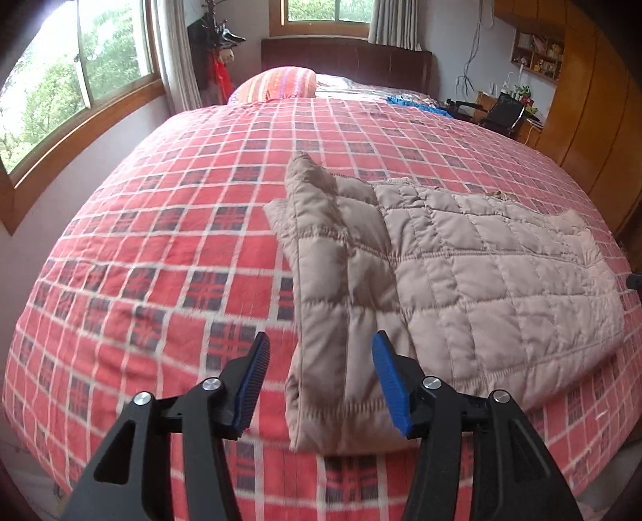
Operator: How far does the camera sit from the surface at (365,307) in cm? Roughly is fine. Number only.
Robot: 15
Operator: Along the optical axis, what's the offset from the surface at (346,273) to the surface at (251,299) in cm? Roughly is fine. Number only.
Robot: 6
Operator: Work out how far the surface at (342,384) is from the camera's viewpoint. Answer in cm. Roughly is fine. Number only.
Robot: 13
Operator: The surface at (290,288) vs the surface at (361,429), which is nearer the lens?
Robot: surface at (361,429)
